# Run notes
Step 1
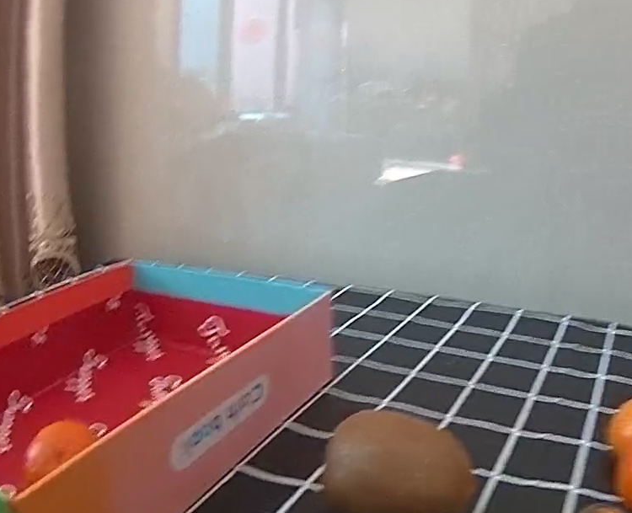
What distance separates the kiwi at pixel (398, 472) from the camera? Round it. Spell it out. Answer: Twenty-two centimetres.
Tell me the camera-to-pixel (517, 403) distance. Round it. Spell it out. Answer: Thirty-four centimetres.
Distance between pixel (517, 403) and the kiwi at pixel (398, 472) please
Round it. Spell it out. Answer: Fifteen centimetres.
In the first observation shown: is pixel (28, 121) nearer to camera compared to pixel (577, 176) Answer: No.
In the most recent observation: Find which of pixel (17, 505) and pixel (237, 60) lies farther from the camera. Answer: Pixel (237, 60).
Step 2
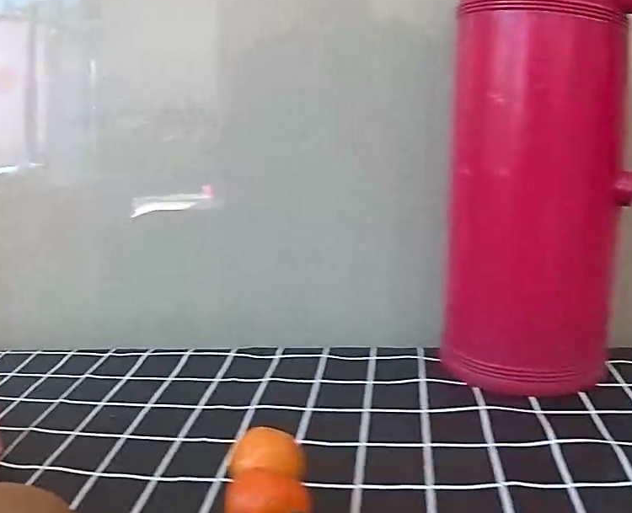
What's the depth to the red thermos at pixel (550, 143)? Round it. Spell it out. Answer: Thirty-nine centimetres.
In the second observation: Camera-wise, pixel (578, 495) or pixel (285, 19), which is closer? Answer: Pixel (578, 495).
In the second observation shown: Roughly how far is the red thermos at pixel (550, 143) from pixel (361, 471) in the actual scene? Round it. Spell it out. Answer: Twenty-four centimetres.
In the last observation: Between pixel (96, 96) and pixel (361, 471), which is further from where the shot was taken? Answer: Pixel (96, 96).
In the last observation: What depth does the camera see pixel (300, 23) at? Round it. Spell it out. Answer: Fifty-one centimetres.
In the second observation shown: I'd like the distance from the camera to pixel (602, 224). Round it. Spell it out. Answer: Forty centimetres.
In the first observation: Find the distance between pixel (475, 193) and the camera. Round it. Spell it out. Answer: Fifty-four centimetres.
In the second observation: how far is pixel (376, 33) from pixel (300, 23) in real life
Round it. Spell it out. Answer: Six centimetres.
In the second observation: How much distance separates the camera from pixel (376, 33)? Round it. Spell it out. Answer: Fifty centimetres.
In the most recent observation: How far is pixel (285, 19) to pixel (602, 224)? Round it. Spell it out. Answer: Thirty-one centimetres.
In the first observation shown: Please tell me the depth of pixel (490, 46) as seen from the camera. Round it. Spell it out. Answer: Fifty-one centimetres.
